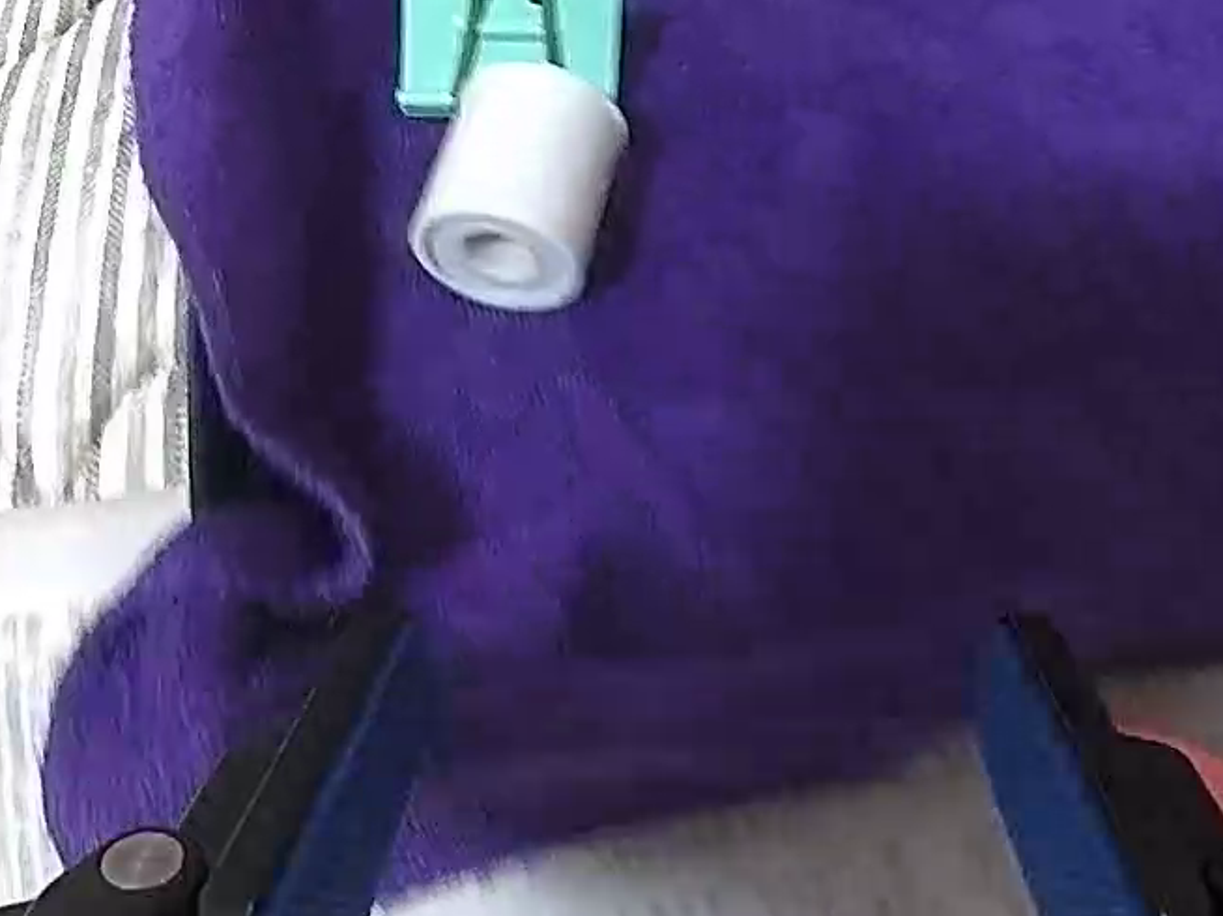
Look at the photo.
**What's the minimum gripper opening that fits around the white roll?**
Around 2.9 cm

**The purple towel and the white roll: which is further from the camera?**
The purple towel

**From end to end, how long is the white roll?**
Around 4.1 cm

**Work out how far the purple towel at pixel <1027, 253> is from the white roll at pixel <509, 212>.**
Around 9.8 cm

